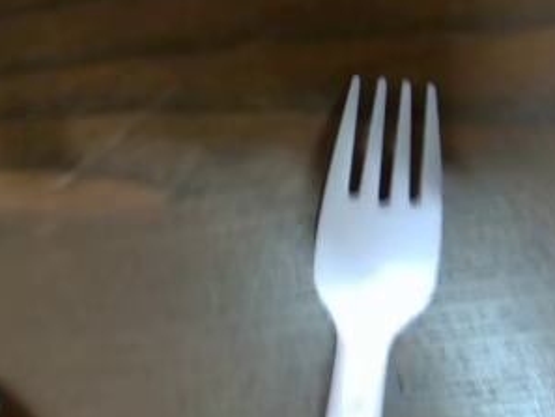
Quick check: how far is the surface at (283, 296) from the surface at (440, 189)? Use a full sentence.
=> A string stretched from the surface at (283, 296) to the surface at (440, 189) would measure 1.7 inches.
Length of the straight line joining the surface at (0, 225) and the surface at (339, 307)? Use a full sentence.
=> As the crow flies, the surface at (0, 225) to the surface at (339, 307) is 3.2 inches.
How far does the camera sit from the surface at (503, 262)? Use a full sentence.
=> Measured from the camera, the surface at (503, 262) is 5.3 inches away.
Guess how far the surface at (0, 225) is from the lens. Use a full sentence.
=> Relative to the camera, the surface at (0, 225) sits at a depth of 5.6 inches.
Find the depth of the surface at (14, 397). Use a full sentence.
=> From the viewpoint of this photo, the surface at (14, 397) is 6.3 inches away.
what depth is the surface at (434, 176) at
Use a full sentence.
=> From where the picture was taken, the surface at (434, 176) is about 4.8 inches away.
Please determine how far apart the surface at (503, 262) and the surface at (14, 397) are. Use a full sentence.
=> The surface at (503, 262) and the surface at (14, 397) sit about 5.0 inches from each other.
depth of the surface at (440, 189)
Use a full sentence.
=> The estimated depth of the surface at (440, 189) from the camera is 4.9 inches.
